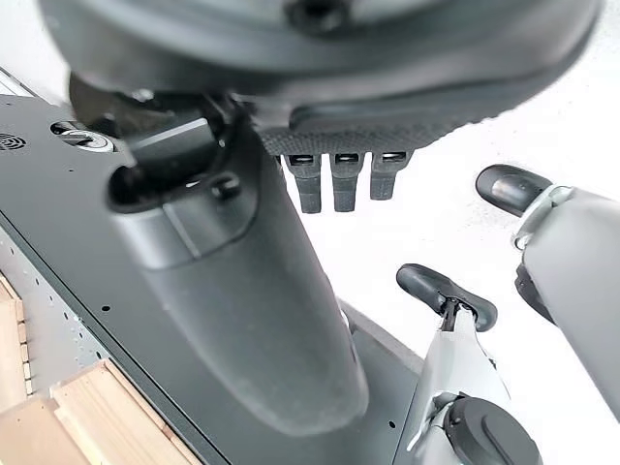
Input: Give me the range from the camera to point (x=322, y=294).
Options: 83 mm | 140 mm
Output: 83 mm
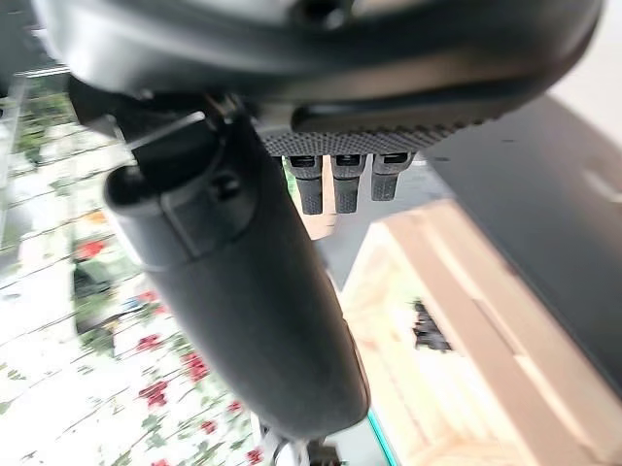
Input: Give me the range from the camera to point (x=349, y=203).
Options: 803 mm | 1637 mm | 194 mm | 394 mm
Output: 194 mm
